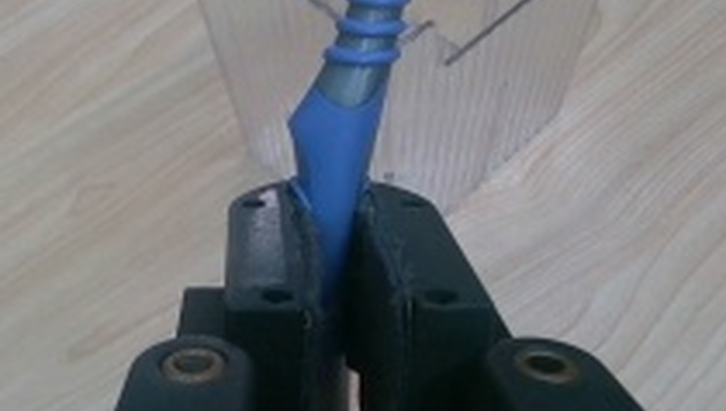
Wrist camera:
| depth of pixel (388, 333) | 3.3 inches |
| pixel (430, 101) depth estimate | 8.4 inches |
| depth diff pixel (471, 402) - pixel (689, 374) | -6.5 inches |
